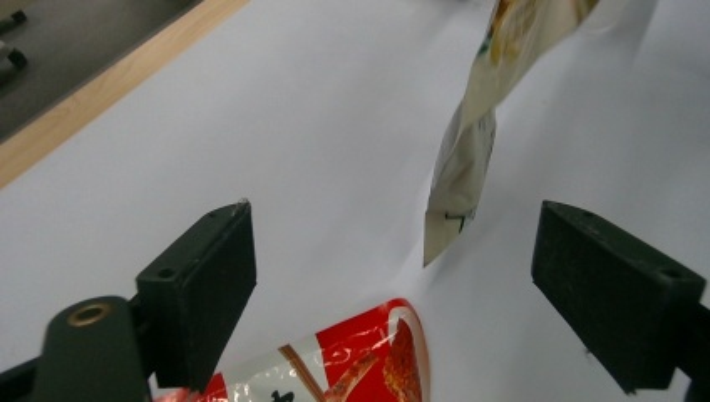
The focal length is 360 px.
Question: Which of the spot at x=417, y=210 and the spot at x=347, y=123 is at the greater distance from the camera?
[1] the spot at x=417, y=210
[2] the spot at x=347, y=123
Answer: 2

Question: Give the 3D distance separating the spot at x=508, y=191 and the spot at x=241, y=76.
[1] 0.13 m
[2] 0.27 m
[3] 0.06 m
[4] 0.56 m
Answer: 2

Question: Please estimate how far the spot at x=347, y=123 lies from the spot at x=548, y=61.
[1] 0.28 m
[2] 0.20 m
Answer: 2

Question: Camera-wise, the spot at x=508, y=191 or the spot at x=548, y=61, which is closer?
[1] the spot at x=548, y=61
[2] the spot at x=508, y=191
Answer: 2

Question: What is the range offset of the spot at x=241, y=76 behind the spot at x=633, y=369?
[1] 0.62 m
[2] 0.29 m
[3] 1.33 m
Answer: 2

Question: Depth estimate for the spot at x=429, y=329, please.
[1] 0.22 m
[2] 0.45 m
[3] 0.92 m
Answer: 1

